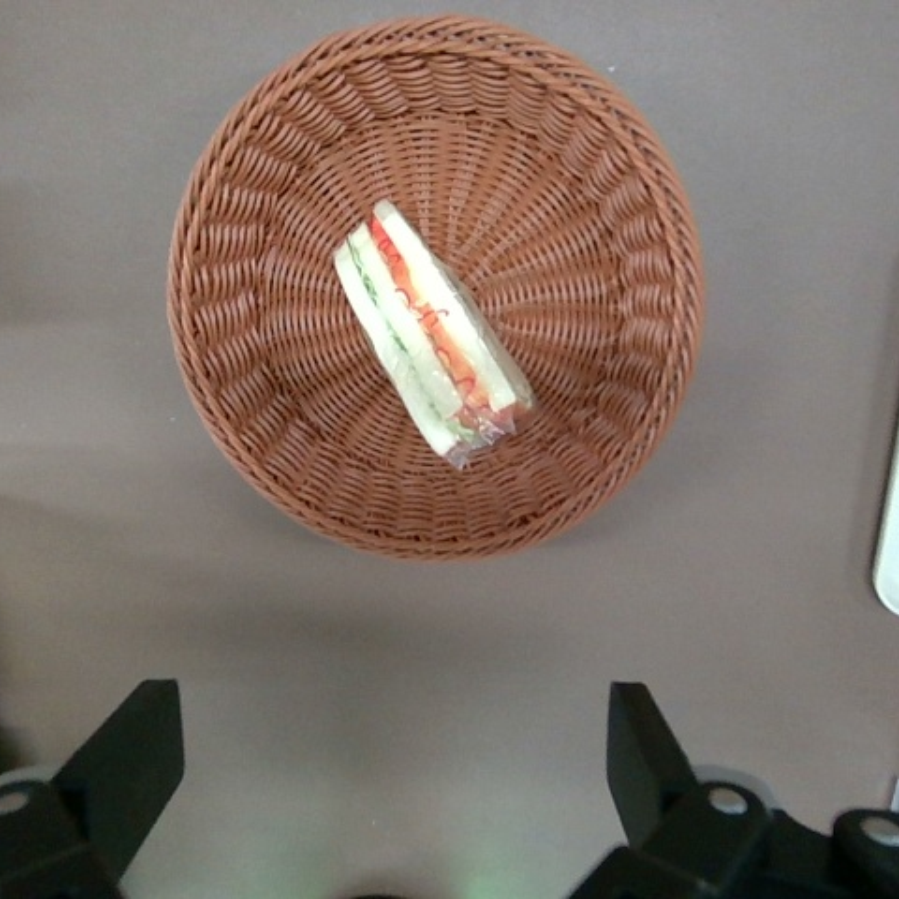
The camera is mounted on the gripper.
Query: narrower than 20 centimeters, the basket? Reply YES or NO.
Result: NO
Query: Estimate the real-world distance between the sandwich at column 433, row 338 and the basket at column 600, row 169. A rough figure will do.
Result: 13 centimeters
